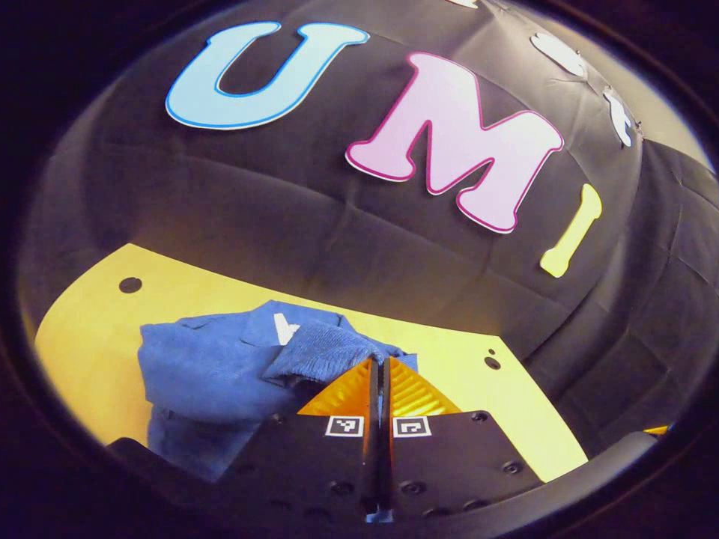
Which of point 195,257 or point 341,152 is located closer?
point 341,152

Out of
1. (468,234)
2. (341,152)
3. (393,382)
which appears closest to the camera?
(393,382)

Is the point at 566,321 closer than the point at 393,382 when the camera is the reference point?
No

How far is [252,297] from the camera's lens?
45.9 centimetres

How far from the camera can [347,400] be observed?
9.1 cm

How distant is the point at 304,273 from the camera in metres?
0.458

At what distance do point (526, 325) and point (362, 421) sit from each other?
28.81 inches

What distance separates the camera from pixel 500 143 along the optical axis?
304 mm

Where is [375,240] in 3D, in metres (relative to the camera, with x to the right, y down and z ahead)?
(0.028, -0.058, 0.420)

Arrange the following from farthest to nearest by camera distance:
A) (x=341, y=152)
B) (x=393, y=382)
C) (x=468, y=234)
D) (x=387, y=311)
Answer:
(x=387, y=311), (x=468, y=234), (x=341, y=152), (x=393, y=382)

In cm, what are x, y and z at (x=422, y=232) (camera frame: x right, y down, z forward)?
(11.3, -7.6, 41.3)

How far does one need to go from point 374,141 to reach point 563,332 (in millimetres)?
887

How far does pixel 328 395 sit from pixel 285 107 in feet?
1.317

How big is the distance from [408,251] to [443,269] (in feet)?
0.293

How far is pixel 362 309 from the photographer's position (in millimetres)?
523

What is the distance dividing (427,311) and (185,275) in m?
0.560

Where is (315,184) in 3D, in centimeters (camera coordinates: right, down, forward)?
(-7.1, -15.3, 35.5)

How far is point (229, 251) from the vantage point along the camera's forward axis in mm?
419

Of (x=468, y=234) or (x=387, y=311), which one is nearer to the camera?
(x=468, y=234)

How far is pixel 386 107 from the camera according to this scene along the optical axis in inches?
11.07

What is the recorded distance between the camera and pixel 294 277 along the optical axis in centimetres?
46.3

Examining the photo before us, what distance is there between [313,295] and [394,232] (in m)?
0.224

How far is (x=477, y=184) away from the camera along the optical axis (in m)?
0.354
